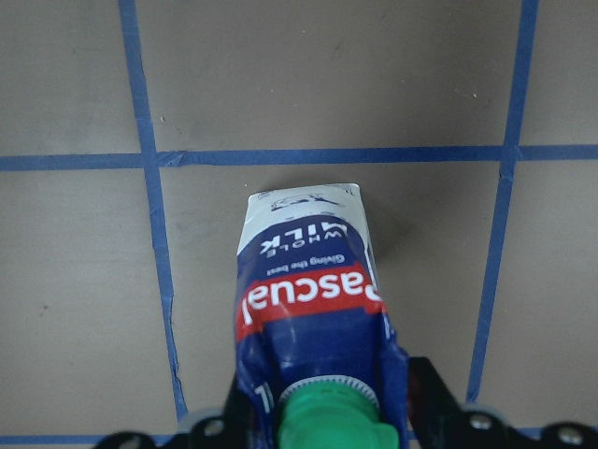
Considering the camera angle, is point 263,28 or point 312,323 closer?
point 312,323

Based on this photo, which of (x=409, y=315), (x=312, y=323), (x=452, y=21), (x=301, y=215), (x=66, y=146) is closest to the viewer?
(x=312, y=323)

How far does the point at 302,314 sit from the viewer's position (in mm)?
132

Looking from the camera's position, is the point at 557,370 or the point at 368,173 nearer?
the point at 368,173

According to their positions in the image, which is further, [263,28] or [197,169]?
[197,169]

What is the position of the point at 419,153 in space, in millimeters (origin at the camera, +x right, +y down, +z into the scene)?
(77, -46, 284)

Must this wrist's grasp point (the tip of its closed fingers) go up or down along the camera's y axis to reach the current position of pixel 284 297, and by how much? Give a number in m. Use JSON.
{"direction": "up", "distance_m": 0.035}

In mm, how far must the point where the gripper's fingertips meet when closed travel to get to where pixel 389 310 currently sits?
172

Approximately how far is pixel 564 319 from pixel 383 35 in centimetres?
24.7

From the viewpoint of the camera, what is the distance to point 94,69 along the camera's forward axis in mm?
266

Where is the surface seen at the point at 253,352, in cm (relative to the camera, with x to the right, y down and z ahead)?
(-1.4, 3.8, 12.9)

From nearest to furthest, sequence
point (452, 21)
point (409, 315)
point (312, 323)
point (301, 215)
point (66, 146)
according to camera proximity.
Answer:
point (312, 323)
point (301, 215)
point (452, 21)
point (66, 146)
point (409, 315)

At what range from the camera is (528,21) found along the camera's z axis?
257 millimetres

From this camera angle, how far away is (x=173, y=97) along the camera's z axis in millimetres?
272

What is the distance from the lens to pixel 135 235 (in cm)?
30.3

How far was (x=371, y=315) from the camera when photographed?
0.429 ft

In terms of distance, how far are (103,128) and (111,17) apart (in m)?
0.067

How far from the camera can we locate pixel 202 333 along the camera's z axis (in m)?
0.331

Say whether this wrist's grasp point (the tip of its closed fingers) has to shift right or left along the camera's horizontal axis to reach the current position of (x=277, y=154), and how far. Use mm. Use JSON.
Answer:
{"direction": "left", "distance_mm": 27}

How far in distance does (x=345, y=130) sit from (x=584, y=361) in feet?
0.866

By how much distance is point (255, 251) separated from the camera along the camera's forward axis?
0.169 m

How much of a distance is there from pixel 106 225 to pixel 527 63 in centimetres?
29.2

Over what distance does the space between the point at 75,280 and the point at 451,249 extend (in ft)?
0.890

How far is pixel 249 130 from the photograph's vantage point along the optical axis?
0.914ft

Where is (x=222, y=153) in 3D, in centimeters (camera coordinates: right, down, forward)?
(-5.1, -4.6, 28.4)

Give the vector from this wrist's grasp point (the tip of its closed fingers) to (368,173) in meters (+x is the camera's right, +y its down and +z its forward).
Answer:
(0.033, -0.091, 0.128)

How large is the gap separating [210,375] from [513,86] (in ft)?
0.979
